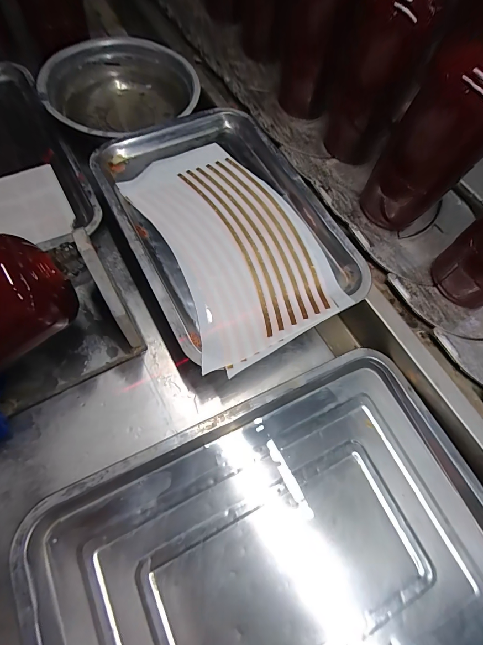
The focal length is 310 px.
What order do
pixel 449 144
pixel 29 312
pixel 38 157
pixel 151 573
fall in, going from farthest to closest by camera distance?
pixel 38 157
pixel 449 144
pixel 151 573
pixel 29 312

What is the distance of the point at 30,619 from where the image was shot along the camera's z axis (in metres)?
0.23

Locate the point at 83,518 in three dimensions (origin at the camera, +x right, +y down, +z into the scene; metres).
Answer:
(-0.133, 0.164, 0.263)

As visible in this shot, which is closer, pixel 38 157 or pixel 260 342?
pixel 260 342

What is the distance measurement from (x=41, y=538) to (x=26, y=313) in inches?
7.10

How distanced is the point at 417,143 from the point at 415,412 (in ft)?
0.89

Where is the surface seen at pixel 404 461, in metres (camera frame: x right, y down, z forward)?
(0.162, 0.138, 0.312)

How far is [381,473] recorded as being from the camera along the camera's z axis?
30.6 cm

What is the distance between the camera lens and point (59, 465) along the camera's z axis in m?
0.28

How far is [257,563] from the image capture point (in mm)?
267

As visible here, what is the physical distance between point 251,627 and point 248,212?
1.252 ft

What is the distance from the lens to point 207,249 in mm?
332

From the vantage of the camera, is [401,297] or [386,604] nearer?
[386,604]

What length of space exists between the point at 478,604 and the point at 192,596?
242 millimetres

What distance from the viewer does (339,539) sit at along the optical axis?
28.3 centimetres

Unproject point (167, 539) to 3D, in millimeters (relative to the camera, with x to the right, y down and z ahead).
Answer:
(-64, 185, 268)

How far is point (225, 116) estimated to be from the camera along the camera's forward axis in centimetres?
38.9

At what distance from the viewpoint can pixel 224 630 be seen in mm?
247

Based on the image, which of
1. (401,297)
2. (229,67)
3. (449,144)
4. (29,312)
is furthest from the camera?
(229,67)

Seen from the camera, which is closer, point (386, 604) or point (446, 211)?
point (386, 604)

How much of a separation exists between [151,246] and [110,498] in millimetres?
237

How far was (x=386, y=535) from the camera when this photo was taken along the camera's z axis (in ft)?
0.94

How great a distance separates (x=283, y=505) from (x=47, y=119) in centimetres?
56.2
